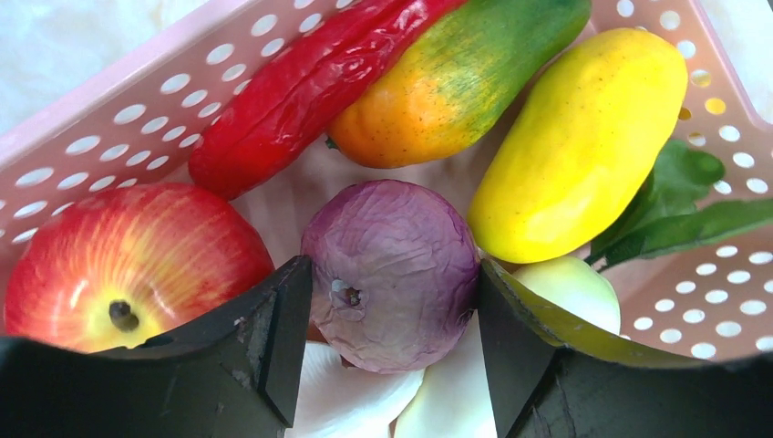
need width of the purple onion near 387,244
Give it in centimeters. 5.6 centimeters
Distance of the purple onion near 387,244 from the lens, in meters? 0.120 meters
